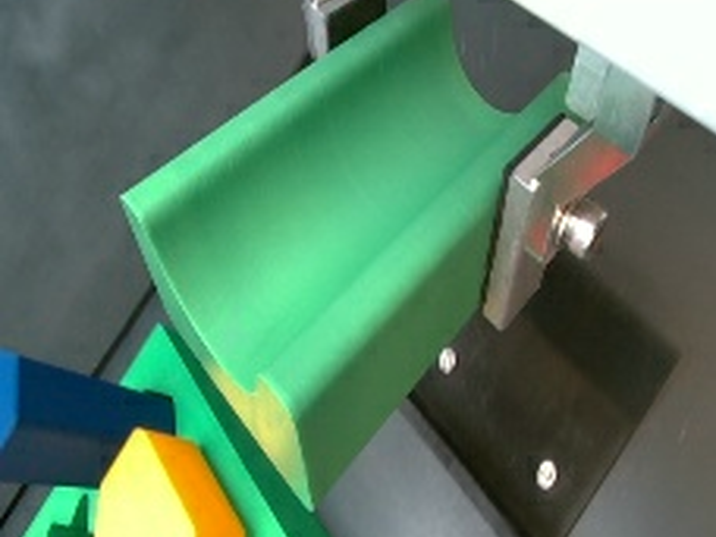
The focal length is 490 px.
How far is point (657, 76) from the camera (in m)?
0.067
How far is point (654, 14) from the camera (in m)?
0.064
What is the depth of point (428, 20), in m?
0.153
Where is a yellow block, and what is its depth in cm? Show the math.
Position in the image: (164, 529)
Opposite edges: (98, 518), (237, 518)
Size in the image = 237 - 98 = 139 px
Physical size ~ 6.9 cm
Depth = focal length * physical size / size in the image = 490 * 6.9 / 139 = 24.3 cm
